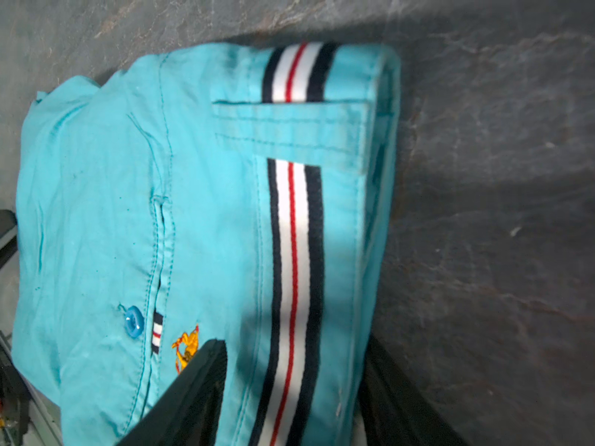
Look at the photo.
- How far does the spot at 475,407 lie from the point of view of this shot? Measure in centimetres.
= 8.3
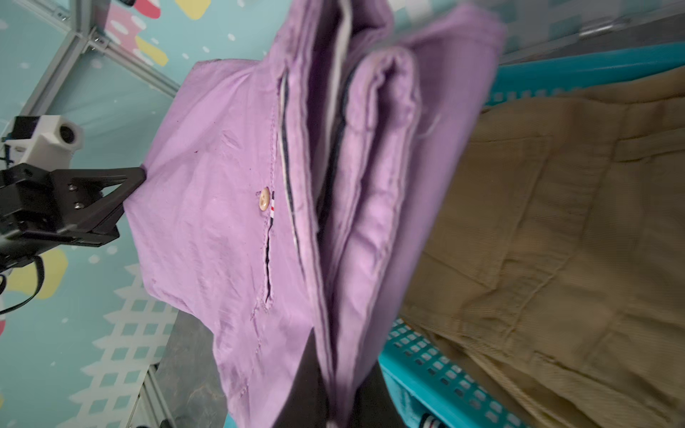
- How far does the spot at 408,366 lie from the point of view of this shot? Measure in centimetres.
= 18.9
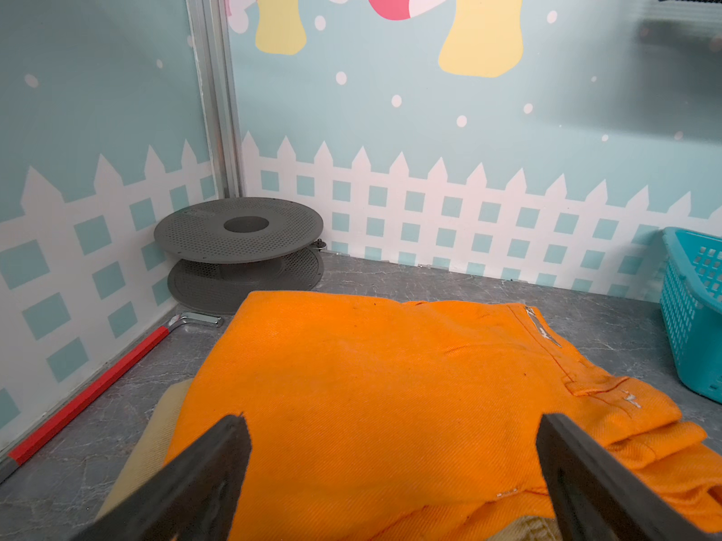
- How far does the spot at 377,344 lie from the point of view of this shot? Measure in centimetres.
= 27.7
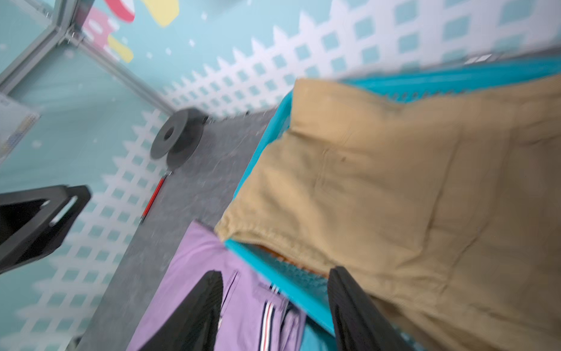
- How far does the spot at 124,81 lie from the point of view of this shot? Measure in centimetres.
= 66.5
